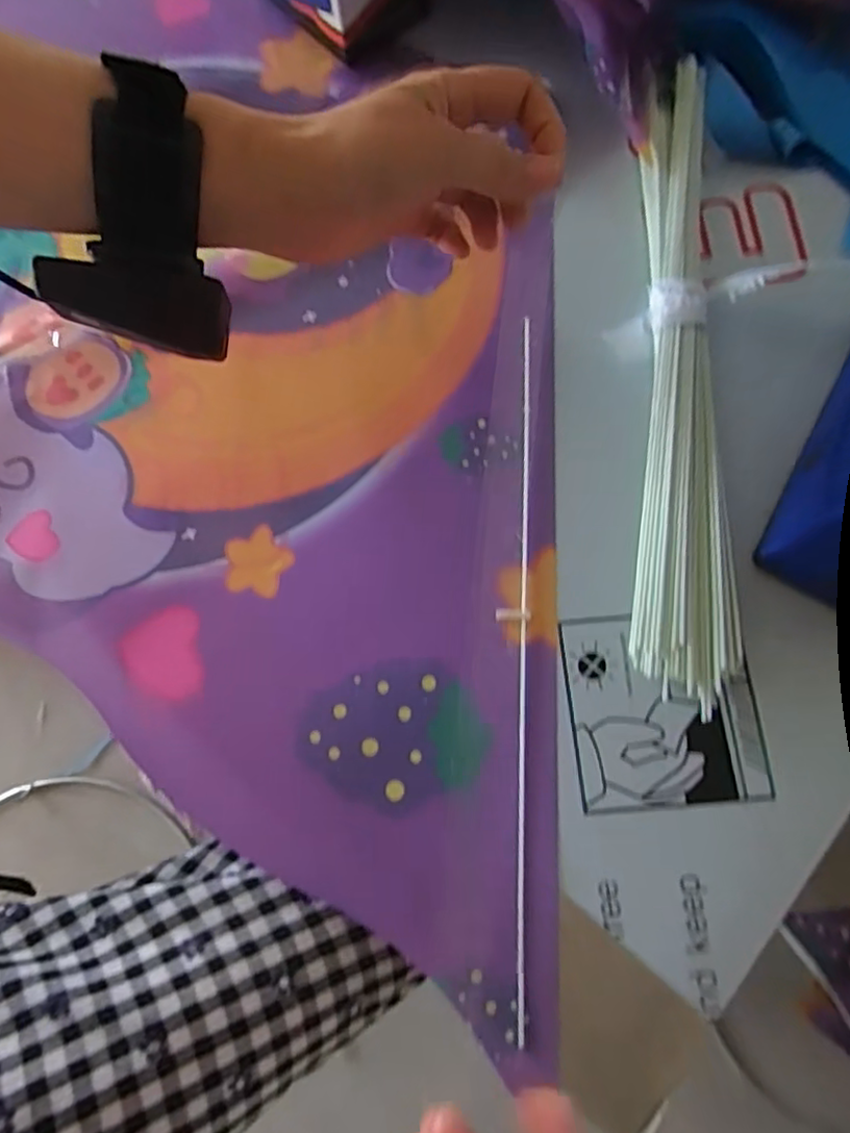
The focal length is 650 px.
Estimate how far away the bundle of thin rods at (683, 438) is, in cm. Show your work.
Edges: (687, 57), (687, 701)
Real size: about 35.3 cm
Size in the image = 701 - 57 = 644 px
Distance = focal length * real size / size in the image = 650 * 35.3 / 644 = 35.6 cm
